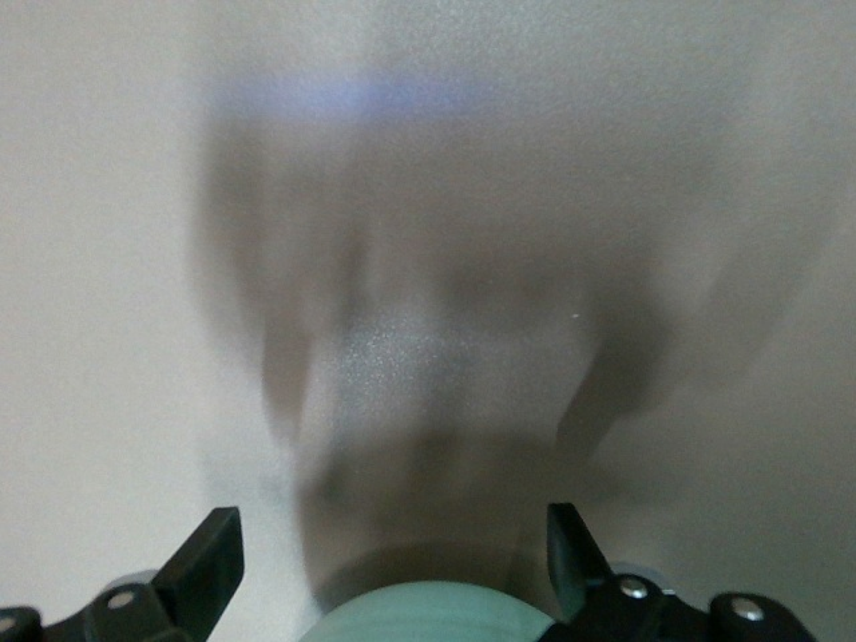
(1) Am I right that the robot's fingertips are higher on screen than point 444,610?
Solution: Yes.
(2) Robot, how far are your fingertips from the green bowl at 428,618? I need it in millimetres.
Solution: 34 millimetres from the fingertips.
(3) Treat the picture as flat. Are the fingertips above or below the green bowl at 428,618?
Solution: In the picture, the fingertips are above the green bowl at 428,618.
